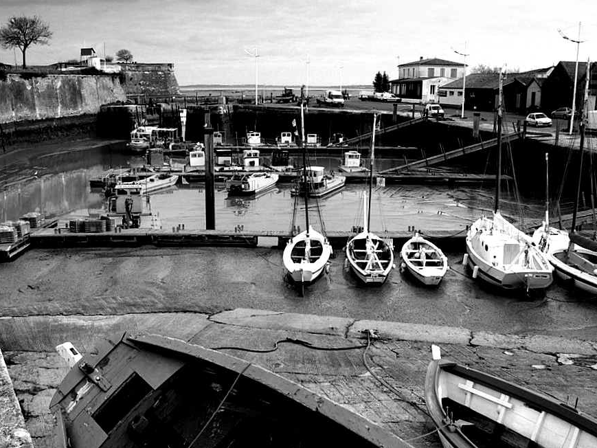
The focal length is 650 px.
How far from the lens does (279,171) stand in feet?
95.6

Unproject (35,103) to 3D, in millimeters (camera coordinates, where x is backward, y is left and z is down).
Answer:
(-40215, 16360, -7499)

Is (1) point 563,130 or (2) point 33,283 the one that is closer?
(2) point 33,283

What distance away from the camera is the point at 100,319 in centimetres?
1007

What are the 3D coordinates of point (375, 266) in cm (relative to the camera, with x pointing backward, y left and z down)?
(-1319, -154, 86)

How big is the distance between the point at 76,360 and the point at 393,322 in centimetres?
634

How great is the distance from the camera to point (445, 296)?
1259 centimetres

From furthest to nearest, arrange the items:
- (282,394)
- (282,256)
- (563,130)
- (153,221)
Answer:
(563,130)
(153,221)
(282,256)
(282,394)

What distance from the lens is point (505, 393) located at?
5.91 metres

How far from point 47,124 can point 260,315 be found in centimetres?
3434

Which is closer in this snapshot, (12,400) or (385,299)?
(12,400)

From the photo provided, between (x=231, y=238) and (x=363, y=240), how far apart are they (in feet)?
10.1

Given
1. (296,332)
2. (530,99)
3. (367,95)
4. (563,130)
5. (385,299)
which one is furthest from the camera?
(367,95)

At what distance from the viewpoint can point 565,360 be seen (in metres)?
8.89

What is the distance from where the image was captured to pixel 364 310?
11627mm

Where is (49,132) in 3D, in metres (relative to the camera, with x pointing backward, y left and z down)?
(-40.17, 15.44, -5.65)

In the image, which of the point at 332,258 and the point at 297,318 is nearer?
the point at 297,318

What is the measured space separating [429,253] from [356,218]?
6456mm

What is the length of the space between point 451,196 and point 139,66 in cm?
4598

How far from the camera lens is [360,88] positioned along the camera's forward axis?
6846cm

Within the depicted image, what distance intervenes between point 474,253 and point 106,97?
4154 cm

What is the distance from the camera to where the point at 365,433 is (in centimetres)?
430

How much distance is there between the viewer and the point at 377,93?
57762 millimetres
